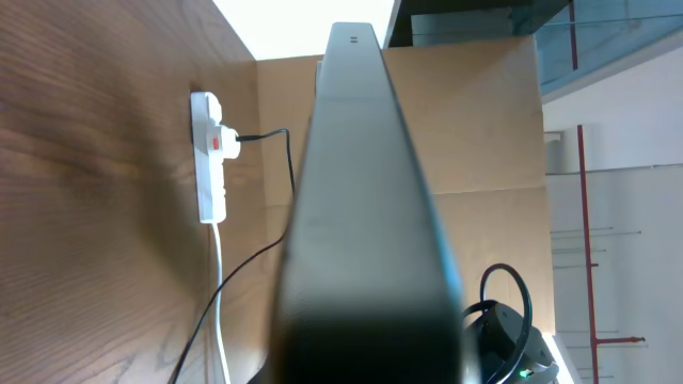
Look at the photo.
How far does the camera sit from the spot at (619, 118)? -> It's about 2888 millimetres away.
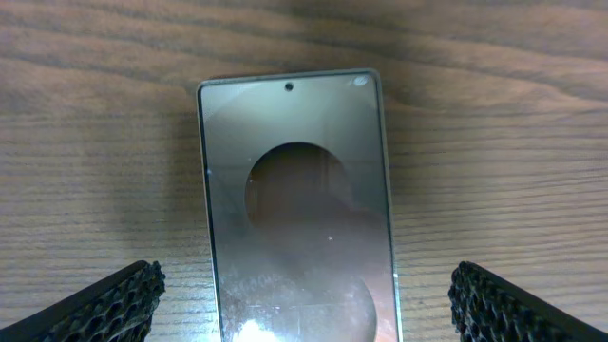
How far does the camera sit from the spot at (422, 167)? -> It's about 143 millimetres away.
